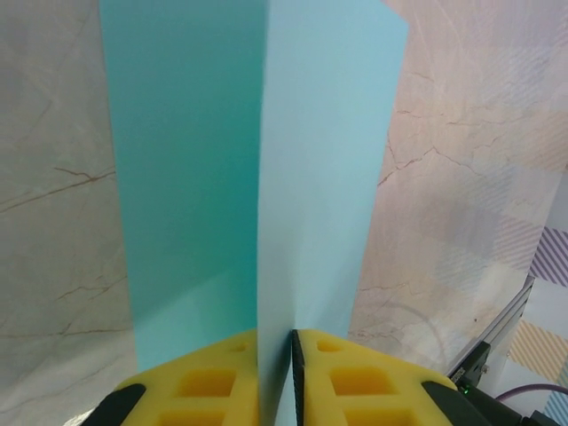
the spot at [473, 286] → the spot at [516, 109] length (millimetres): 165
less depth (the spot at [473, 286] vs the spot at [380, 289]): spot at [380, 289]
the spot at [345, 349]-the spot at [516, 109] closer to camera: spot at [345, 349]
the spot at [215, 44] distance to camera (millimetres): 85
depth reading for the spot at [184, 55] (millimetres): 82
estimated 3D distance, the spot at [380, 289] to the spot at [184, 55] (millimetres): 163
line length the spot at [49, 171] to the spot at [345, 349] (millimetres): 74
